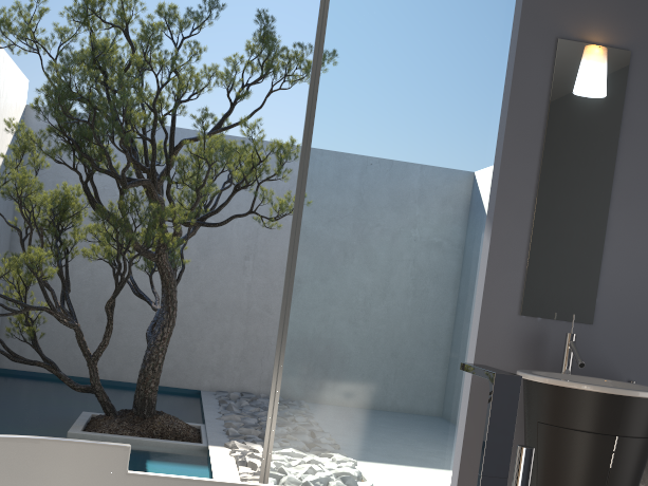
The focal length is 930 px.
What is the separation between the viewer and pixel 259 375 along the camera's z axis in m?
10.1

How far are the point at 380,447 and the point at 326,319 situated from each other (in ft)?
2.14

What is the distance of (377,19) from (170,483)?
259 cm

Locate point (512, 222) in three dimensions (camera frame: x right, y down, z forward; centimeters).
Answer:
(86, -9, 431)

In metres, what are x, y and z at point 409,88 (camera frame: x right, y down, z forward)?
(0.39, -0.71, 4.38)

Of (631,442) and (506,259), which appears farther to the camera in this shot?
(506,259)

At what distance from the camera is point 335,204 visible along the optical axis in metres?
4.31

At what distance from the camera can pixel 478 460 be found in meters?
4.25

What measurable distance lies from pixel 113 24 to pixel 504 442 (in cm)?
533

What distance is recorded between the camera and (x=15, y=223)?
23.0 feet

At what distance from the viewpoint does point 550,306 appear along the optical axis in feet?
14.2

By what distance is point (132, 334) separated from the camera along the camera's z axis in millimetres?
9887

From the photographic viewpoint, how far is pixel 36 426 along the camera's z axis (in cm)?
683

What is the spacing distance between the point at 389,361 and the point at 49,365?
368cm

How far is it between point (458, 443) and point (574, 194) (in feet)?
4.15

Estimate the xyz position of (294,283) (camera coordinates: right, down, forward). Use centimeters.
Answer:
(-14, 19, 427)

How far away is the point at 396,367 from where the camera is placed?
170 inches

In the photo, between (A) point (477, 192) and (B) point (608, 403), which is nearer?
(B) point (608, 403)

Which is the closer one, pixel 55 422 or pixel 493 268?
pixel 493 268

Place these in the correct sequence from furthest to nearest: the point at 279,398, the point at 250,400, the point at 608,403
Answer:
the point at 250,400, the point at 279,398, the point at 608,403

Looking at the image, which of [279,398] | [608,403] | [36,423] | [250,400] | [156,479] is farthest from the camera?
[250,400]

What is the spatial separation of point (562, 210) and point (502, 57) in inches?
30.2

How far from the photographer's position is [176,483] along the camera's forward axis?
2.51 meters
